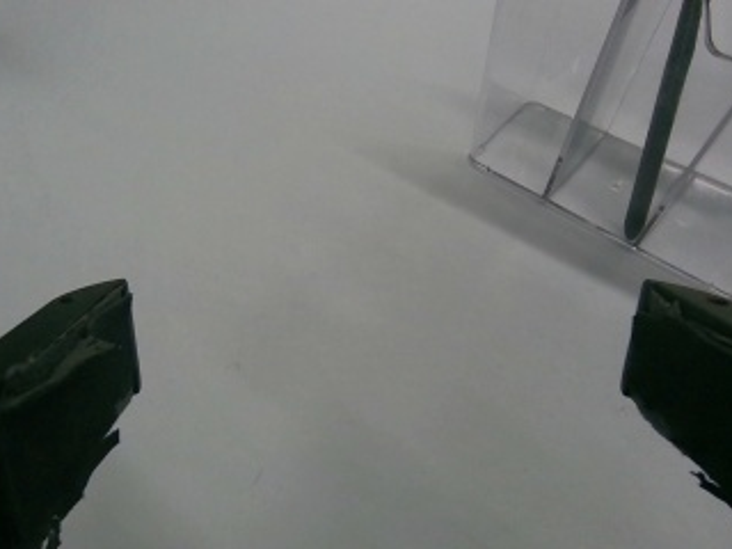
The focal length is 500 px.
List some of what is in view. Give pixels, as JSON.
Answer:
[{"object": "holder", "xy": [579, 161]}, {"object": "pen", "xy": [657, 126]}]

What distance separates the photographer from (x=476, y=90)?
277 millimetres

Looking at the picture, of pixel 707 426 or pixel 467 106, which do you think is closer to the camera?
pixel 707 426

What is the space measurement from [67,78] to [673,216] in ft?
1.133

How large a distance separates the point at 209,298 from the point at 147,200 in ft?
0.235

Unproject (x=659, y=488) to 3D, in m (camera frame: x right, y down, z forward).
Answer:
(0.095, 0.069, 0.167)

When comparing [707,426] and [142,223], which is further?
[142,223]

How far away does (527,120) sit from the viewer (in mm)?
257

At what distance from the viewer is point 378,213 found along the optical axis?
23.2cm

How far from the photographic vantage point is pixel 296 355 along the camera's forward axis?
0.639ft

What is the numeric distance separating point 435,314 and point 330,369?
0.048 metres

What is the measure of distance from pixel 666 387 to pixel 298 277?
153mm

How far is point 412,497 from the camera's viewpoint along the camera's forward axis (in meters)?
0.167

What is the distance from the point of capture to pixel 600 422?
0.179m

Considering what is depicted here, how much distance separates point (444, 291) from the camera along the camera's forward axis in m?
0.208

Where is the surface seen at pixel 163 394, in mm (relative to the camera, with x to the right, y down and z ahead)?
(-78, 46, 187)

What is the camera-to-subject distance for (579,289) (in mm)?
208

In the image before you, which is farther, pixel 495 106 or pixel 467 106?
pixel 467 106
